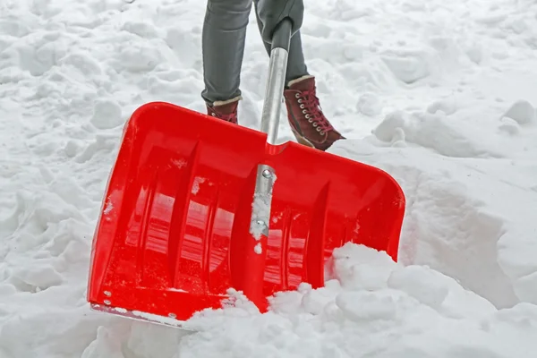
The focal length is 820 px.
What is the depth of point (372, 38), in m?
2.341
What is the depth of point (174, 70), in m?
2.104
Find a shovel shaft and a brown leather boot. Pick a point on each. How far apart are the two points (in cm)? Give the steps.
Shovel shaft: pixel (276, 80), depth ≈ 143.1 cm
Brown leather boot: pixel (308, 115), depth ≈ 175.2 cm
Gap across the image ≈ 8.0 cm
Depth gap = 175.2 - 143.1 = 32.1 cm
Distance = sqrt(gap across the image^2 + depth gap^2) = sqrt(8.0^2 + 32.1^2) = 33.1 cm
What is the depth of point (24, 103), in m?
1.992
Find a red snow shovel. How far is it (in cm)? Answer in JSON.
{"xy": [227, 211], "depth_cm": 137.5}
